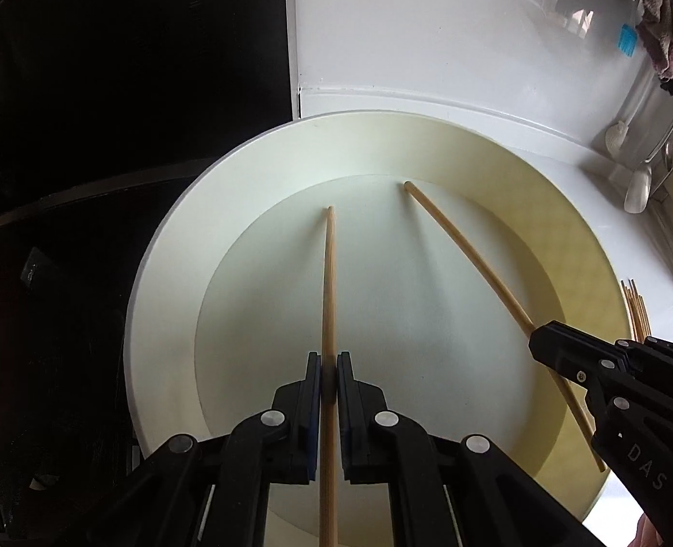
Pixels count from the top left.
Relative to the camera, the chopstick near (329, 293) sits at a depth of 15.4 cm.
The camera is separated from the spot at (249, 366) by 15.3 cm.
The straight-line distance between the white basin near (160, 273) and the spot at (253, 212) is 8.4 cm.
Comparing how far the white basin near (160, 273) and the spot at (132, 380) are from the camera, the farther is the white basin near (160, 273).
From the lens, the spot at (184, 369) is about 13.9 cm away.
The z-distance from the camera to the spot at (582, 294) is 16.2 cm.
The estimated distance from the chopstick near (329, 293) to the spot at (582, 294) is 18.4 cm.
